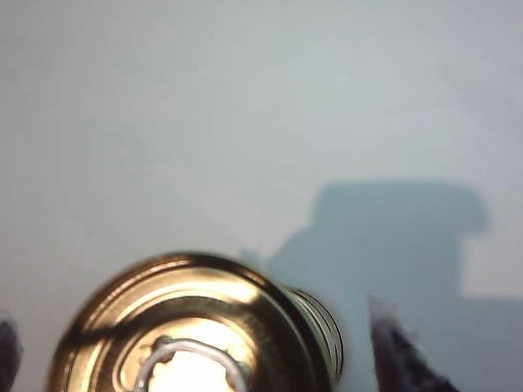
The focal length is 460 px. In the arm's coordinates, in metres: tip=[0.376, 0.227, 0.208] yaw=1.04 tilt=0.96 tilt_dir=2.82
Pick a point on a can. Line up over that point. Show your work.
Can: at (184, 321)
Where the gripper would land: (193, 326)
Error right in the image: about -0.001 m
Error up in the image: about 0.001 m
Image right, in the arm's axes = (cos(yaw), sin(yaw)) = (cos(1.04), sin(1.04)) = (0.506, 0.862)
Image up, in the arm's axes = (-sin(yaw), cos(yaw)) = (-0.862, 0.506)
Move = error right * image right + error up * image up = -0.001 * (0.506, 0.862) + 0.001 * (-0.862, 0.506) = (-0.001, 0.000) m
Goal = tip + move = (0.376, 0.227) + (-0.001, 0.000) = (0.375, 0.227) m
Length of the move = sqrt((-0.001)^2 + 0.000^2) = 0.001 m
Lined up to begin with (within 0.02 m)? 0.001 < 0.02, so yes
